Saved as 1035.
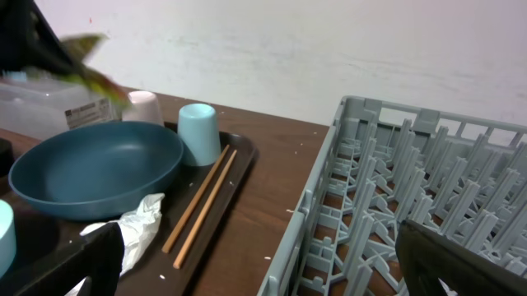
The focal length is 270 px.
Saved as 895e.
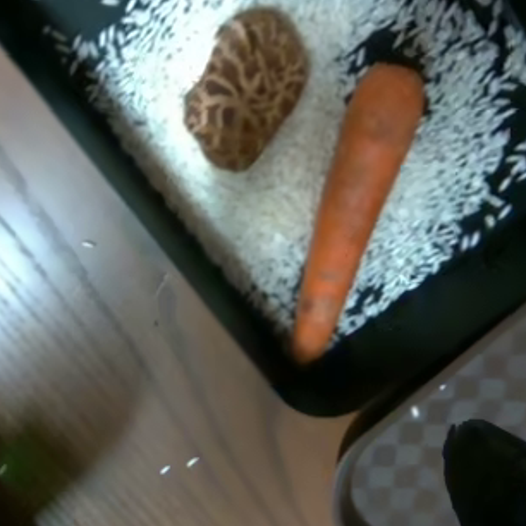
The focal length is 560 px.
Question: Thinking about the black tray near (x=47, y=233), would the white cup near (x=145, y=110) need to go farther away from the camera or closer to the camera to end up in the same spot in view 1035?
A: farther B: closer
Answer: B

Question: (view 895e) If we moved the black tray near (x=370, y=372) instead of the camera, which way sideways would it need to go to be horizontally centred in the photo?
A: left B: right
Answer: A

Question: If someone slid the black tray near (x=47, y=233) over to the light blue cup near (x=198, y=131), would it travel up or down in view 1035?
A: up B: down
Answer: A

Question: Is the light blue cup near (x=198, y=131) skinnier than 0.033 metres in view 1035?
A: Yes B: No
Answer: B

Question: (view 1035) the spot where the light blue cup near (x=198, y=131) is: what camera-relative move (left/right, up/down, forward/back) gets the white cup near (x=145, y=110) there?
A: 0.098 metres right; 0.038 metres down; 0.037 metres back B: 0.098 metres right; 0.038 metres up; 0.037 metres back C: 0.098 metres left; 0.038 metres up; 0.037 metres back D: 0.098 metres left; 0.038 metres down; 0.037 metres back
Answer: A

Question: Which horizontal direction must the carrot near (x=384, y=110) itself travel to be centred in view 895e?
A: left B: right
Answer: A

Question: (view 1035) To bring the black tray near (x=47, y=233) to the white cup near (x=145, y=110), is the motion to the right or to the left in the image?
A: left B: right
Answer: B

